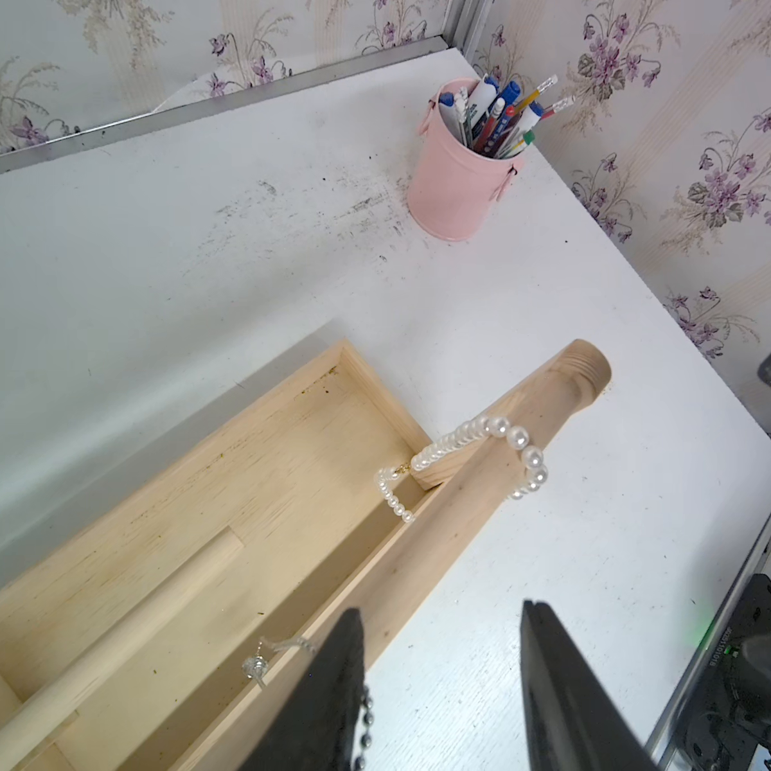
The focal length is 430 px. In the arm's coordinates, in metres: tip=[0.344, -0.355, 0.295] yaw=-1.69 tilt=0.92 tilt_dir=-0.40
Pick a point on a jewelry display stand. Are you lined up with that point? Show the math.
Jewelry display stand: pixel (87, 673)
Spot straight below the gripper: (408, 613)
Gap right in the image ≈ -0.106 m
Gap up in the image ≈ -0.024 m
Image right, in the arm's axes = (cos(yaw), sin(yaw)) = (cos(-1.69), sin(-1.69)) = (-0.119, -0.993)
Image up, in the arm's axes = (-sin(yaw), cos(yaw)) = (0.993, -0.119)
Move = gap right × image right + gap up × image up = -0.106 × (-0.119, -0.993) + (-0.024) × (0.993, -0.119) = (-0.011, 0.108) m
New position = tip + move = (0.344, -0.355) + (-0.011, 0.108) = (0.333, -0.247) m
Length of the move = √((-0.011)² + 0.108²) = 0.109 m
Lined up (within 0.02 m)? 0.109 ≥ 0.02, so no
